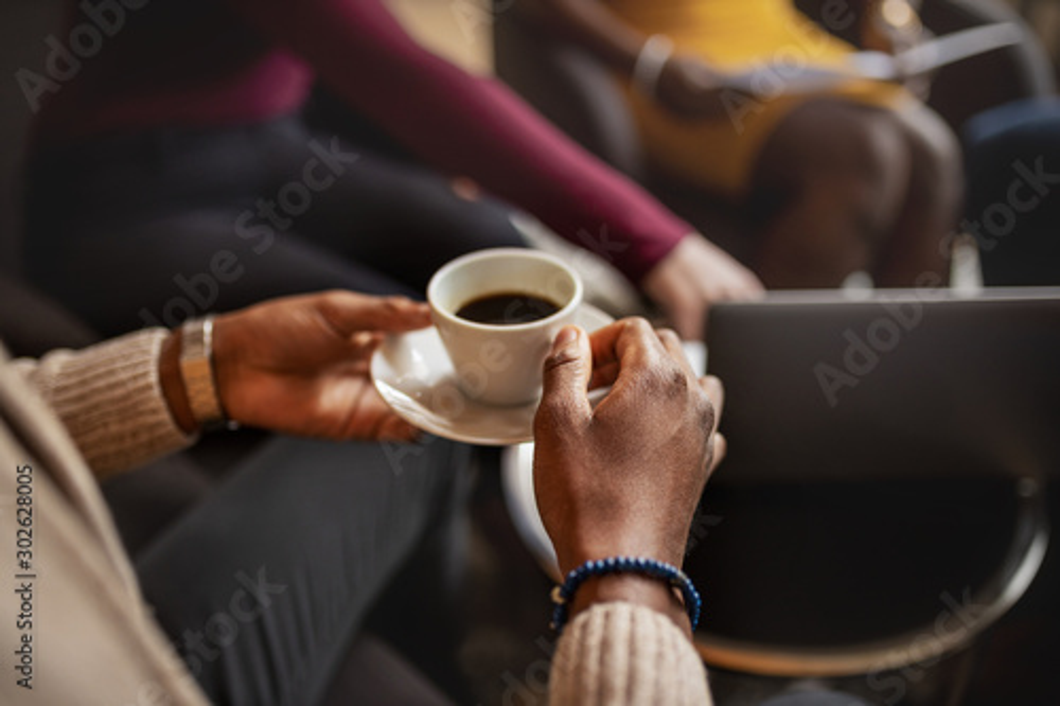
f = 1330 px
Range to the cream knit sweater sleeve at (111, 399)?
A. 1.292 m B. 0.765 m C. 0.269 m D. 0.453 m
B.
What is the distance between the camera and the spot at pixel (999, 412)?
A. 0.789 m B. 0.424 m
A.
How far away does the white coffee cup sit from the point where this was shot?
A. 0.690 m B. 0.457 m
A.
Is the white saucer set back farther from the camera than the blue beaded bracelet?
A. No B. Yes
B.
distance from the white saucer at (439, 393) to the blue beaded bracelet at (624, 569)?
A. 0.143 m B. 0.200 m C. 0.072 m D. 0.102 m
B.
